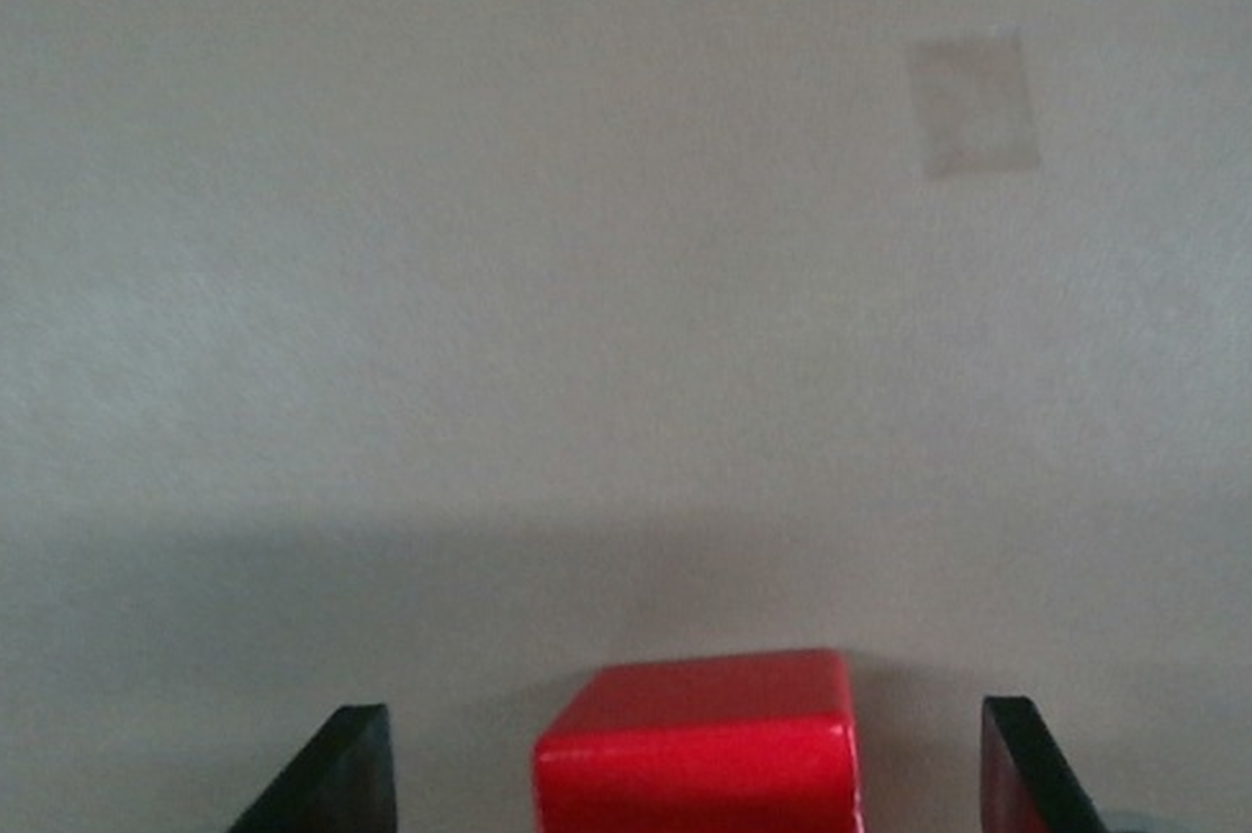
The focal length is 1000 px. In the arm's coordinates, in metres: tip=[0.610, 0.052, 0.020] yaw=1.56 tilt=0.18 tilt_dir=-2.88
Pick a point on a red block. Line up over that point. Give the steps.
Red block: at (705, 800)
Spot straight below the gripper: (693, 722)
Error right in the image ≈ 0.004 m
Error up in the image ≈ -0.008 m
Image right, in the arm's axes = (cos(yaw), sin(yaw)) = (cos(1.56), sin(1.56)) = (0.011, 1.000)
Image up, in the arm's axes = (-sin(yaw), cos(yaw)) = (-1.000, 0.011)
Move = error right * image right + error up * image up = 0.004 * (0.011, 1.000) + (-0.008) * (-1.000, 0.011) = (0.008, 0.004) m
Goal = tip + move = (0.610, 0.052) + (0.008, 0.004) = (0.618, 0.056) m
Length of the move = sqrt(0.008^2 + 0.004^2) = 0.009 m
Lined up before moving (within 0.02 m)? 0.009 < 0.02, so yes
